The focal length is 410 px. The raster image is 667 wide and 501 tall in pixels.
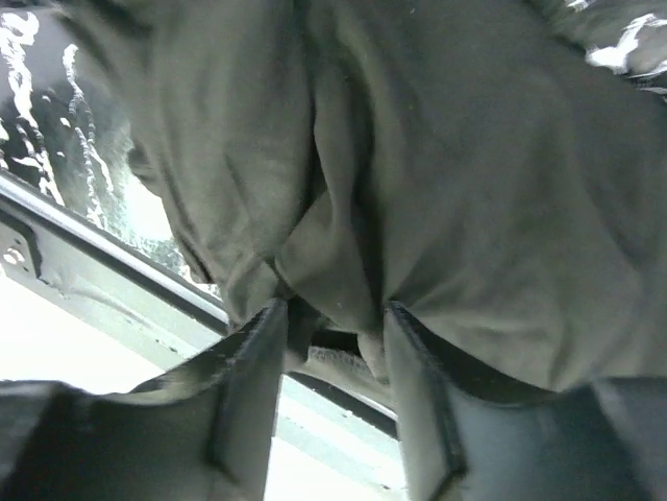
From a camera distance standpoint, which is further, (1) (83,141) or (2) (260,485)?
(1) (83,141)

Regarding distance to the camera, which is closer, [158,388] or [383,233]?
[158,388]

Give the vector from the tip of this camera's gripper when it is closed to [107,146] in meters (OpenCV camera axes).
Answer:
(-0.137, -0.085, 0.095)

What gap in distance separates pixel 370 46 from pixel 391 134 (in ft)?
0.079

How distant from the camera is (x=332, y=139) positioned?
0.371 ft

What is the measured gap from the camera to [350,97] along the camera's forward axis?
4.46 inches

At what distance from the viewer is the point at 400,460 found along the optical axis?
13.87 inches

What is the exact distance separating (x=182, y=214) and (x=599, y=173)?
134mm

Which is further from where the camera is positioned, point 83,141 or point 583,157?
point 83,141

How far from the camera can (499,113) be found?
117mm

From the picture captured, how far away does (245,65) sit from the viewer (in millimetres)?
102

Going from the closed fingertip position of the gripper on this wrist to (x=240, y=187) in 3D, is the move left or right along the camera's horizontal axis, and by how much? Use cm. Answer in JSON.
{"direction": "left", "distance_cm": 2.7}

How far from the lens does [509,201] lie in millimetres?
123

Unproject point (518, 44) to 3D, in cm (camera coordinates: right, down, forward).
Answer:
(5.3, -6.1, 11.8)

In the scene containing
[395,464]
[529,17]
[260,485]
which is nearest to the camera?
[260,485]

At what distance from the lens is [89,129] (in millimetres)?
241

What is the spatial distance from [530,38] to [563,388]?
0.115 m

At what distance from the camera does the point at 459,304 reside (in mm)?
133

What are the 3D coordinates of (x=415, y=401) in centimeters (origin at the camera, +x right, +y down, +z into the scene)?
(1.8, 3.3, 9.3)

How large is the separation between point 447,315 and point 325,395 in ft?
0.737

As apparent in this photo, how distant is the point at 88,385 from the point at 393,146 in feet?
1.965

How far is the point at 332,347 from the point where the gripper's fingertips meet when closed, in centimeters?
6.0

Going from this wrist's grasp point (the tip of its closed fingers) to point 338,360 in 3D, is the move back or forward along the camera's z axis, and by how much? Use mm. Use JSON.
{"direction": "forward", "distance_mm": 53}

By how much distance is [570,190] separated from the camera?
12.0cm

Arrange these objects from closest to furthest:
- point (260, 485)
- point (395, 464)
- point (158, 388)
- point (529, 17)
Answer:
point (158, 388)
point (260, 485)
point (529, 17)
point (395, 464)

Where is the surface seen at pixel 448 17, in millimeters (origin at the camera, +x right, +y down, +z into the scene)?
(32, -69, 118)

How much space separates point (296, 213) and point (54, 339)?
49.9 centimetres
